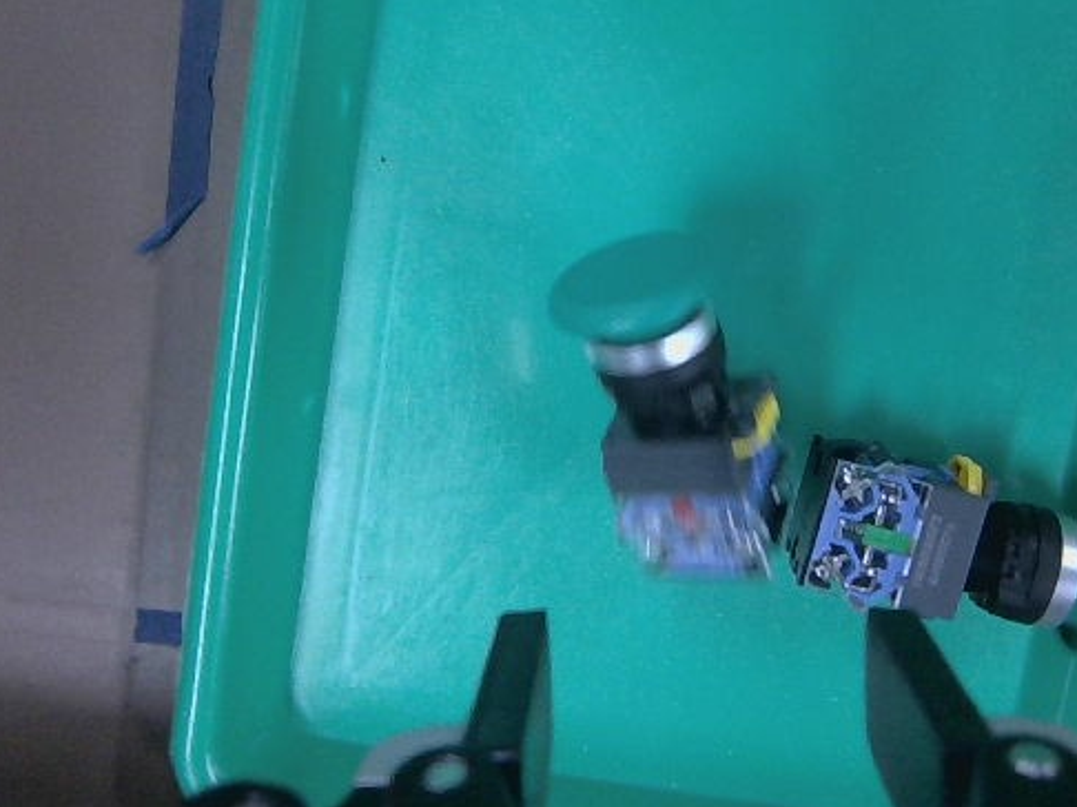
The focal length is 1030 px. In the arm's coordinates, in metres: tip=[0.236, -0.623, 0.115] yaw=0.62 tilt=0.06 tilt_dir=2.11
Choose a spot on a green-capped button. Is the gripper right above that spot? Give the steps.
Green-capped button: pixel (637, 287)
Spot straight below the gripper: (682, 541)
Gap right in the picture: about -0.009 m
Gap up in the picture: about 0.057 m
Picture right, in the arm's axes = (cos(yaw), sin(yaw)) = (cos(0.62), sin(0.62)) = (0.814, 0.581)
Picture up, in the arm's axes = (-sin(yaw), cos(yaw)) = (-0.581, 0.814)
Move = gap right * picture right + gap up * picture up = -0.009 * (0.814, 0.581) + 0.057 * (-0.581, 0.814) = (-0.040, 0.041) m
Target = tip + move = (0.236, -0.623) + (-0.040, 0.041) = (0.196, -0.582) m
Distance to move = sqrt((-0.040)^2 + 0.041^2) = 0.057 m
Lined up (within 0.02 m)? 0.057 >= 0.02, so no
